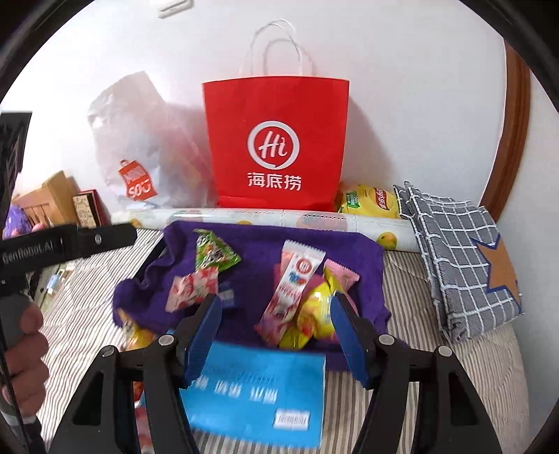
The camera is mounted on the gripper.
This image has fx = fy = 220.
> What's the z-distance of the blue pack seen at 258,394 from the camera?
137 mm
> Compute the depth of the surface at 157,142 in camera coordinates.
308 mm
> the depth at the red paper bag seen at 275,146?
322 mm
